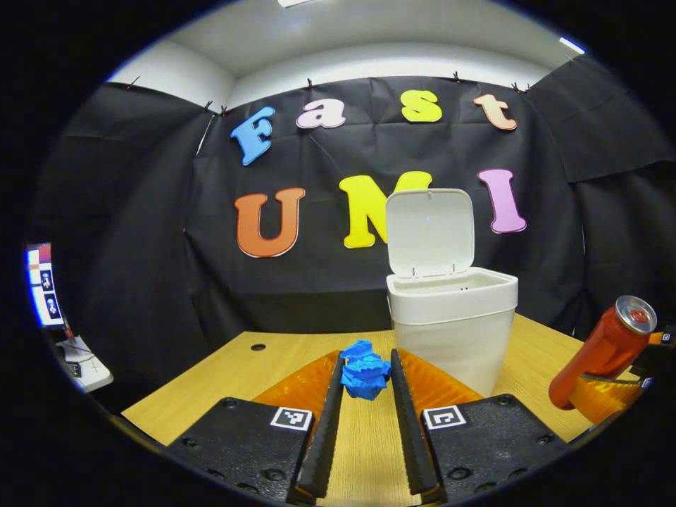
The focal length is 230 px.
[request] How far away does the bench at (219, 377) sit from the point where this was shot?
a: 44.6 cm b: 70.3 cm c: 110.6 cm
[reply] a
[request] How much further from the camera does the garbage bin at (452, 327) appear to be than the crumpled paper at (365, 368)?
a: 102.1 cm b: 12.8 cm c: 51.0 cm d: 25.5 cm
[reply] b
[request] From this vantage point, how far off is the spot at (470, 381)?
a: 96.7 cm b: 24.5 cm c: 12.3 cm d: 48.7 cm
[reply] b
